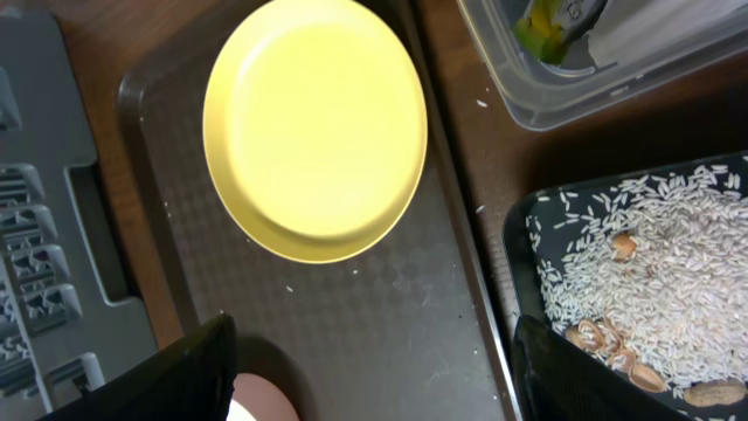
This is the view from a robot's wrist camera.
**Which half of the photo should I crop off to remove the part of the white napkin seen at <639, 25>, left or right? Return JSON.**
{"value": "right"}

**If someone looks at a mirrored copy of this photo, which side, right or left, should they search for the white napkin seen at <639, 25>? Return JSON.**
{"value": "left"}

